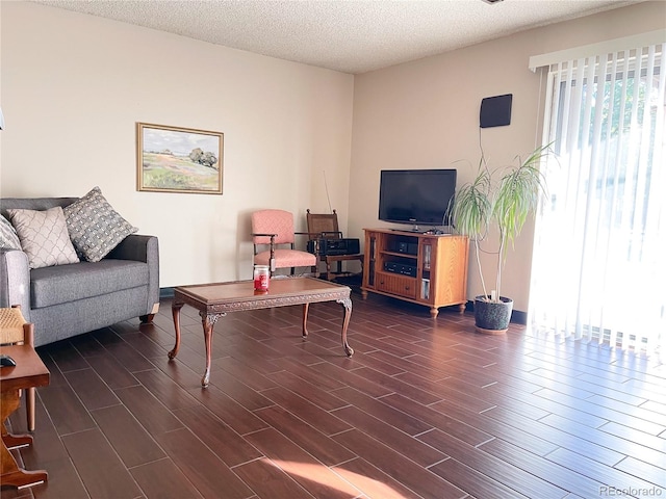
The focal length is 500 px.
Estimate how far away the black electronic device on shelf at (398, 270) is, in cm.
496.1
